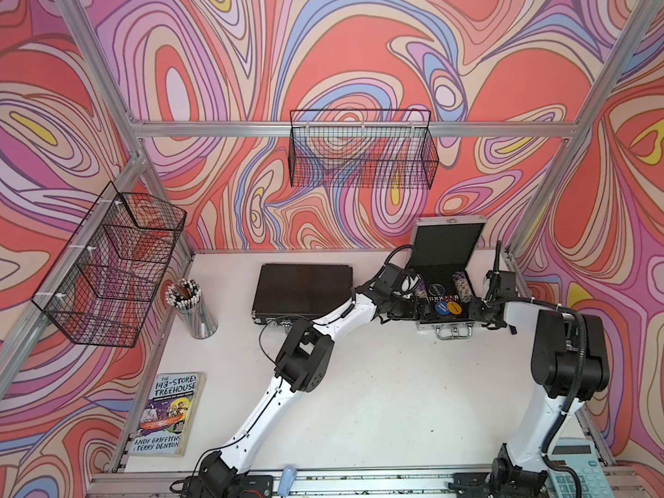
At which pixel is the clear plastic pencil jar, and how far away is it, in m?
(183, 293), 0.911 m
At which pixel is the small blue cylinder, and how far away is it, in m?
(289, 474), 0.741 m
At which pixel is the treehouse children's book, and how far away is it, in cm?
(170, 412), 83.4 cm
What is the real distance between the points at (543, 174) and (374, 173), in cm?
51.3
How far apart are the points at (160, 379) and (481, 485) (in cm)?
82.3
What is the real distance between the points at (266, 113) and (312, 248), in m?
0.489
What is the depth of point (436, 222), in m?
0.962
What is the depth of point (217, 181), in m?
1.047
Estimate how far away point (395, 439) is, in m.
0.826
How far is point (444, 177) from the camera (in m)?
1.035
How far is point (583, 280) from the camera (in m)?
0.911
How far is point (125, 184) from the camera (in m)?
0.850
